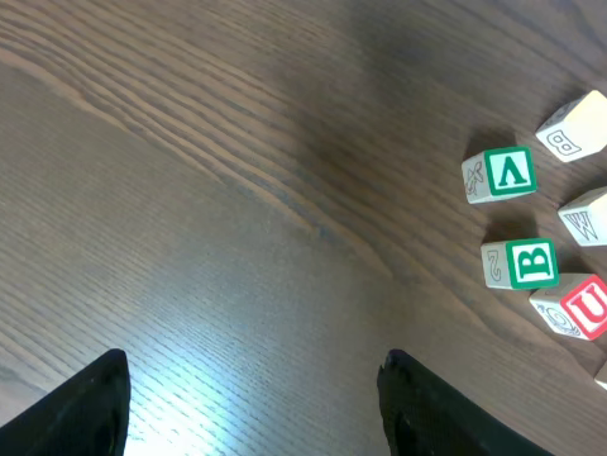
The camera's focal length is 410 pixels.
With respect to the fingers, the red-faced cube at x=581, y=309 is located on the right.
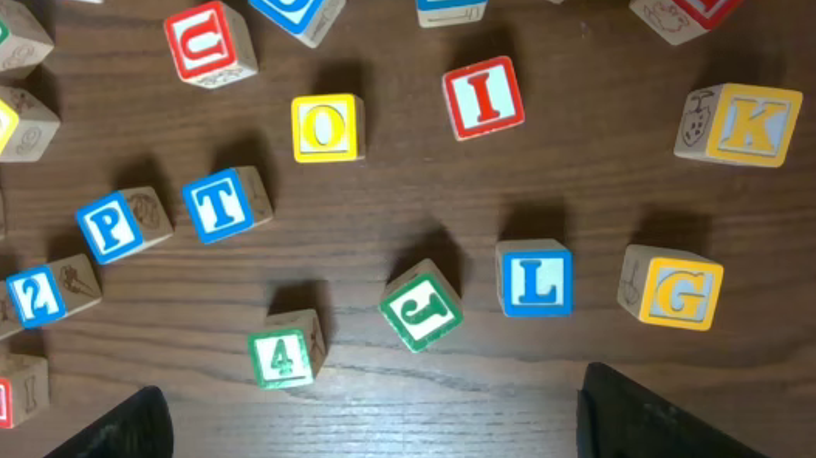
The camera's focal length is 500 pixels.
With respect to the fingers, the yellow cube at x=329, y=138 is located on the left.
